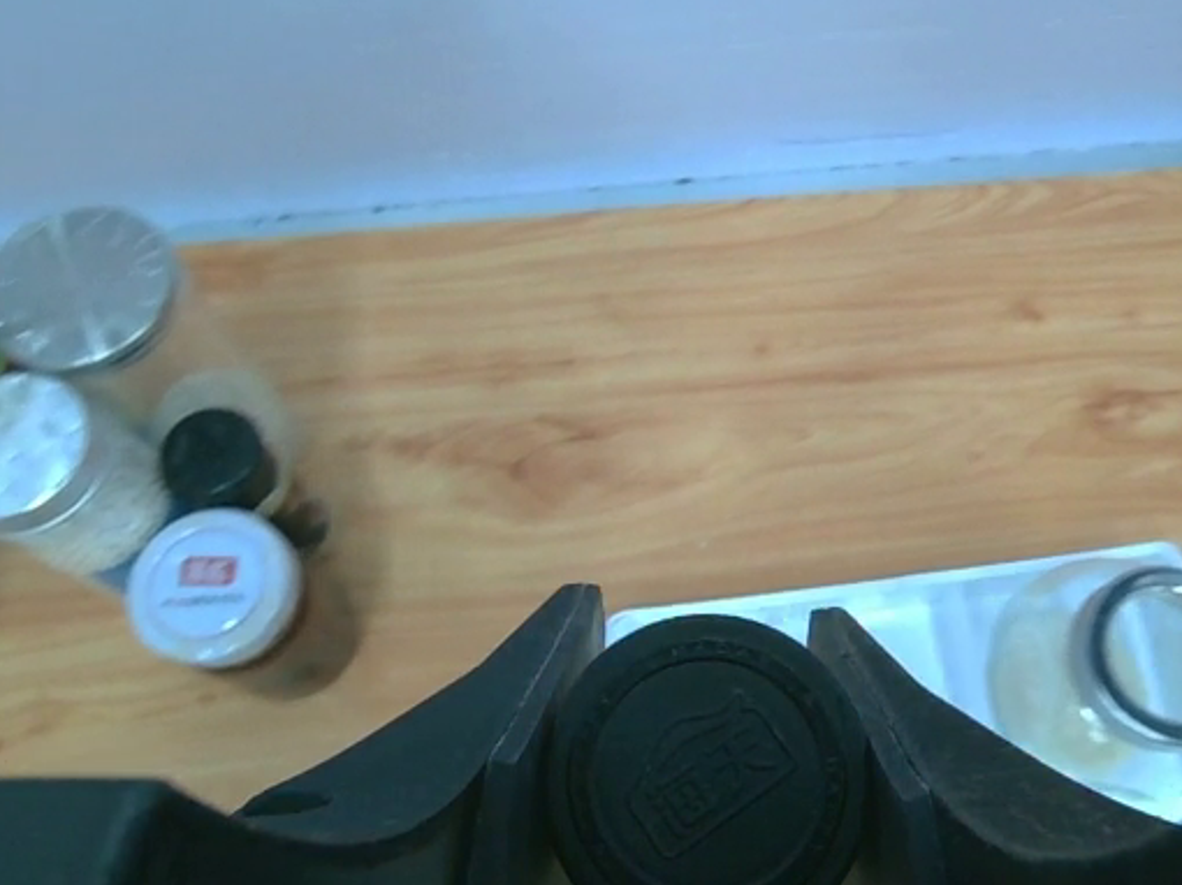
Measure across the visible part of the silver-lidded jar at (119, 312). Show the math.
Actual size ≈ 12.8 cm
Edge pixels: (0, 249), (277, 395)
Apparent size = √((277 - 0)² + (395 - 249)²) = 313 px
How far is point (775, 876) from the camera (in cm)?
9.1
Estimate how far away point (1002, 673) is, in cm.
42.9
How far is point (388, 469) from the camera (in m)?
0.505
